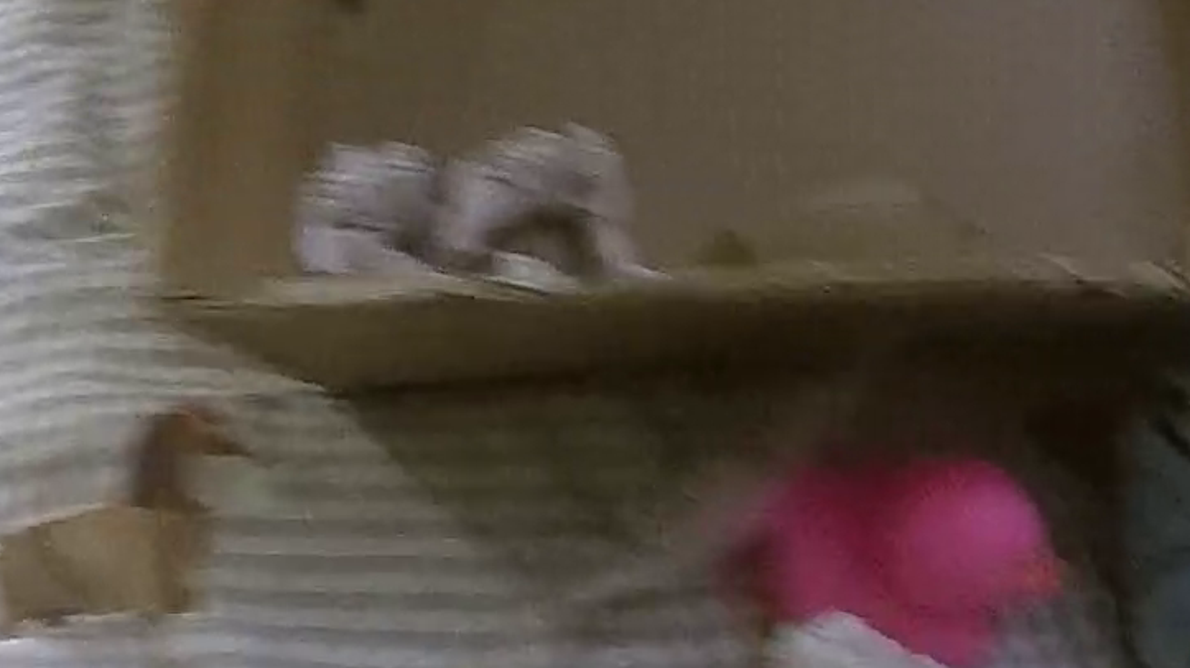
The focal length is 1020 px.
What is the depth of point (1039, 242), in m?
0.232
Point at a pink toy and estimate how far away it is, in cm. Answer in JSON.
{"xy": [929, 555], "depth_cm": 16.5}
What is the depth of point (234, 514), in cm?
17.9
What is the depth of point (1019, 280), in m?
0.130
